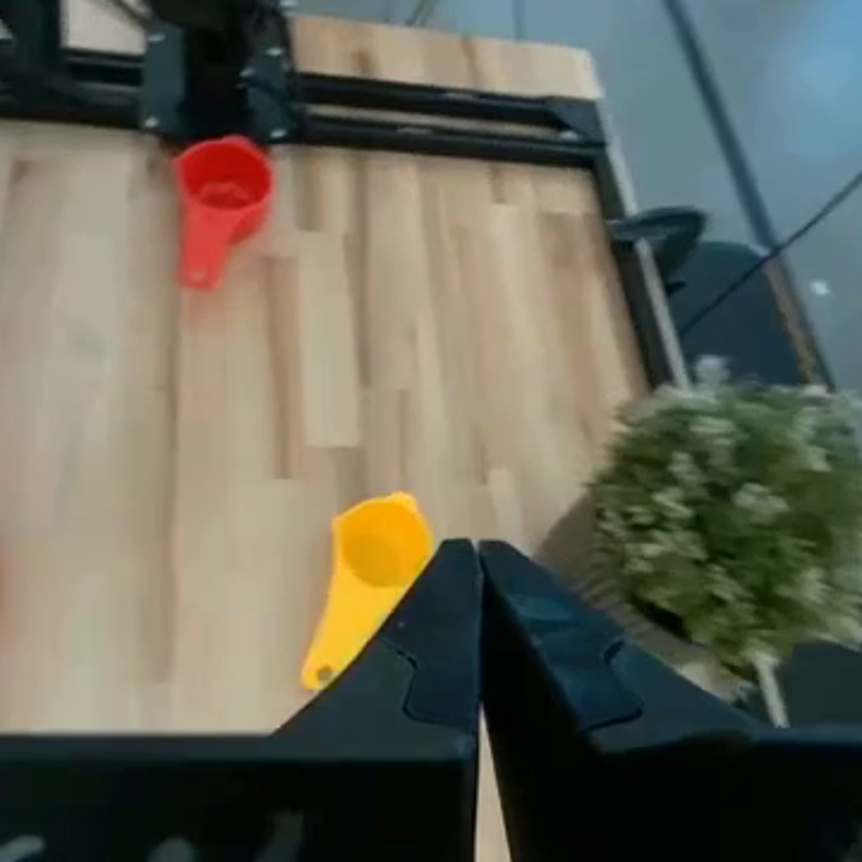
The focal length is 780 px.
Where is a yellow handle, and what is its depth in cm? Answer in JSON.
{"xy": [384, 542], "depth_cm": 53.5}
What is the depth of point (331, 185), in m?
0.699
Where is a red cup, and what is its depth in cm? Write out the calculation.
Location: (226, 166)
Opposite edges: (182, 214), (266, 210)
Span in pixels = sqrt((266 - 182)**2 + (214 - 210)**2) = 84 px
Physical span ~ 6.4 cm
Depth = focal length * physical span / span in pixels = 780 * 6.4 / 84 = 59.4 cm
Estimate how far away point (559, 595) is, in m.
0.086
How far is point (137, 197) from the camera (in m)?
0.647
